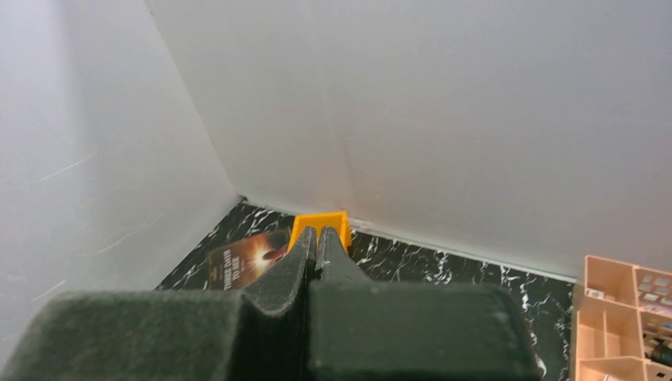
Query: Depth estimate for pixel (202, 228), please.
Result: About 934 millimetres
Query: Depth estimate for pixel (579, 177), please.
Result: About 533 millimetres
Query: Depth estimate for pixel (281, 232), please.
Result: About 856 millimetres
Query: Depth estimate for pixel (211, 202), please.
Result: About 968 millimetres
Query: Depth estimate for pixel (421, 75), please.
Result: About 556 millimetres
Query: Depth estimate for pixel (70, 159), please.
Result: About 648 millimetres
